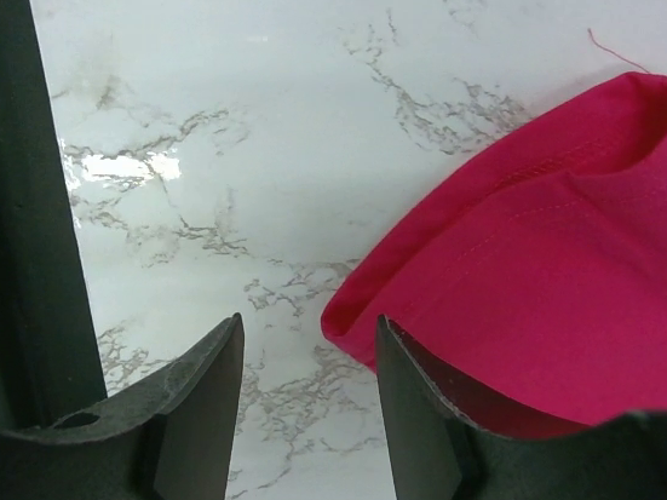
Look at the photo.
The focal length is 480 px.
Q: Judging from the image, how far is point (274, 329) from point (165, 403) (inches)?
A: 3.8 inches
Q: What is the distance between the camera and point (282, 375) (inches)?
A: 7.3 inches
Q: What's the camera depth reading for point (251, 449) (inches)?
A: 7.7 inches
